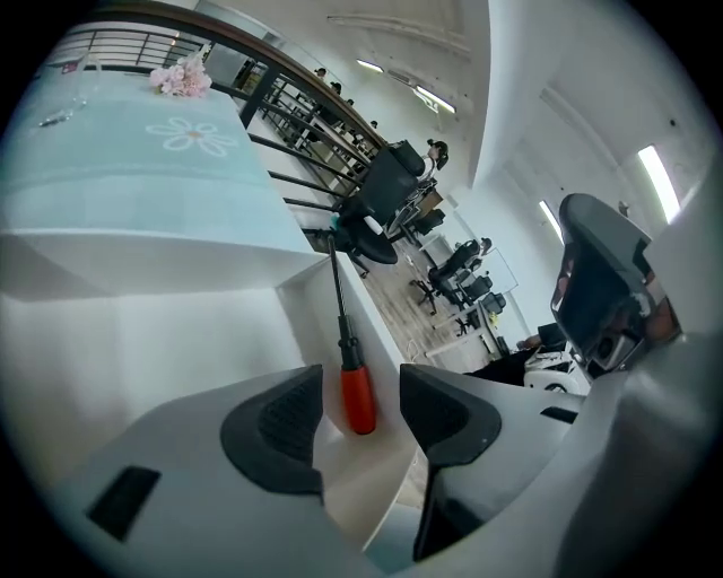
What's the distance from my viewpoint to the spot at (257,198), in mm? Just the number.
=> 189
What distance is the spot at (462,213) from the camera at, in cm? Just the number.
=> 421.0
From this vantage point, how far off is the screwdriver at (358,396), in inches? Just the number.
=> 4.6
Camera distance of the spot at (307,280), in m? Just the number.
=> 0.157
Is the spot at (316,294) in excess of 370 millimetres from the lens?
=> no
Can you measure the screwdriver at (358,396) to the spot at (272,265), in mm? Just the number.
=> 117
